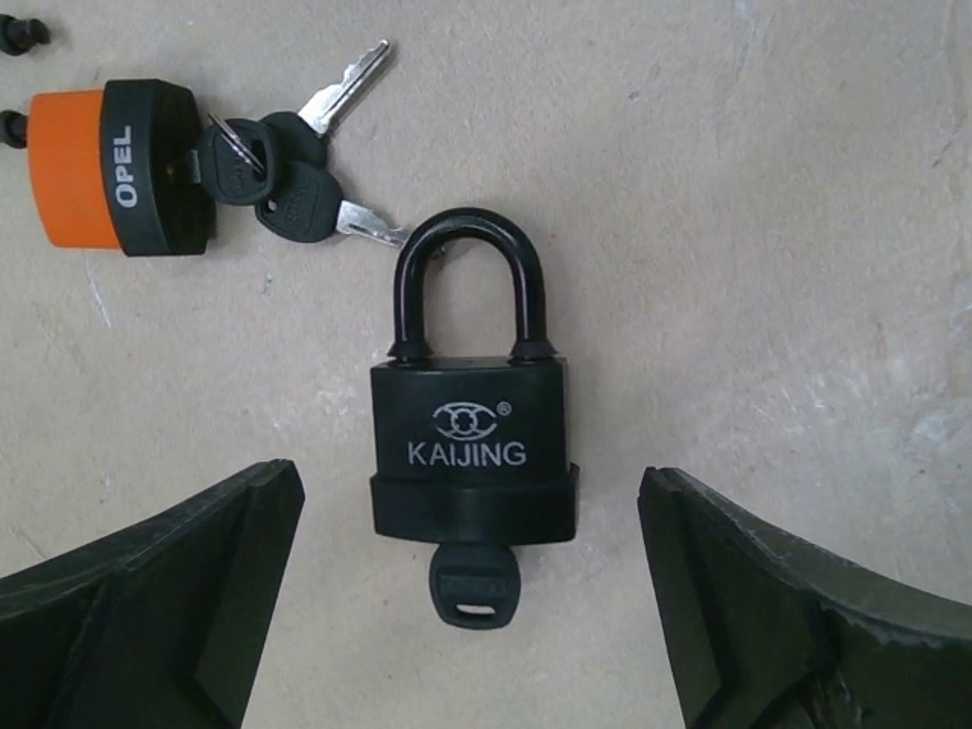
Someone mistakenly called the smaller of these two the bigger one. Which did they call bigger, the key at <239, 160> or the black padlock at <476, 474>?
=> the key
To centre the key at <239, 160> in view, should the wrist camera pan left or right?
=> left
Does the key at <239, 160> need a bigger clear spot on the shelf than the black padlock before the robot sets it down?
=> no
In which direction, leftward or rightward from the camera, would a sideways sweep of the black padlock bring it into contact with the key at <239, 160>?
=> leftward
